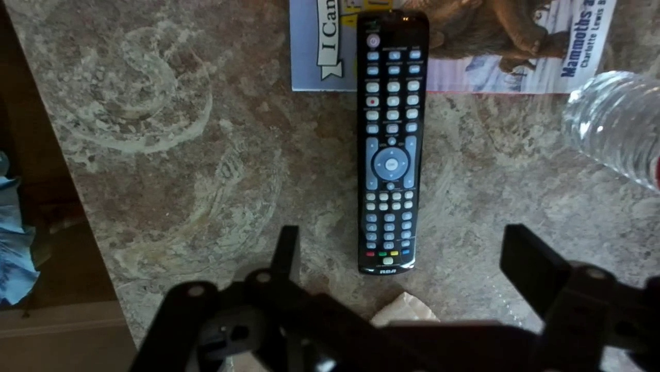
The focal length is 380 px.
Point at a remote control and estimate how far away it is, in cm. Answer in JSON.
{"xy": [393, 30], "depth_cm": 22.6}
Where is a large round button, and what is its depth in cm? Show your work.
Pixel: (390, 159)
Opposite edges: (373, 164), (408, 164)
Apparent span = 408 − 373 = 35 px
Real span ≈ 2.4 cm
Depth = focal length × real span / apparent span = 380 × 2.4 / 35 = 26.1 cm
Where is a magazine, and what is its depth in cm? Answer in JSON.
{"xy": [324, 18], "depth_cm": 25.8}
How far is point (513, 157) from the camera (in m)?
0.308
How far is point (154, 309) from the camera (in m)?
0.349
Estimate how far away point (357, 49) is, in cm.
23.6
